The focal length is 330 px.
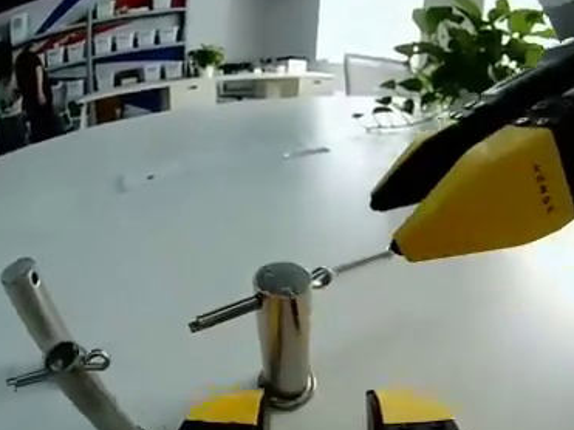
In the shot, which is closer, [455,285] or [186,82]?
[455,285]

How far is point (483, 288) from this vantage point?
195 millimetres

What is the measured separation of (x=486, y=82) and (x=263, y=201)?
0.534 meters

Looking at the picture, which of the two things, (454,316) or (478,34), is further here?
(478,34)

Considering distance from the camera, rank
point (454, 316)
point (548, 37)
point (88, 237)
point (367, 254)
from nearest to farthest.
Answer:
point (454, 316)
point (367, 254)
point (88, 237)
point (548, 37)

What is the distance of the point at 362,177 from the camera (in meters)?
0.379

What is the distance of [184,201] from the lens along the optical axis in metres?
0.315

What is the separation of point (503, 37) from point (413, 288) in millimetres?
655

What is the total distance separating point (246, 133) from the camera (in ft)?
1.893

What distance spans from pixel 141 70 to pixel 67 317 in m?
5.153

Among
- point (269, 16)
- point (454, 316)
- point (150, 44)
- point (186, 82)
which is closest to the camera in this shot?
point (454, 316)

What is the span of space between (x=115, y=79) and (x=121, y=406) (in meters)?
5.226

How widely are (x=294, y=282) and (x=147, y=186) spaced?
0.305 m

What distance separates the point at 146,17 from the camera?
13.355 ft

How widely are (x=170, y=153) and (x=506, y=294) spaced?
463 millimetres

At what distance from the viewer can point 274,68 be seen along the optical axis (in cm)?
354.0

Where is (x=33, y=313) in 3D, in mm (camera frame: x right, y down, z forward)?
(-114, 39, 108)

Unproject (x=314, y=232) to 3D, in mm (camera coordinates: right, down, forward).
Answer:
(22, 14, 261)

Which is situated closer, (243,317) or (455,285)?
(243,317)

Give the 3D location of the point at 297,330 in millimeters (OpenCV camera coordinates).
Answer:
(3, 39, 107)

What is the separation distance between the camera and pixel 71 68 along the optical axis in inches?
148.05

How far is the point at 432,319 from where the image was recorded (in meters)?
0.172

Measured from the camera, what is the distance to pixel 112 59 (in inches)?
158.81
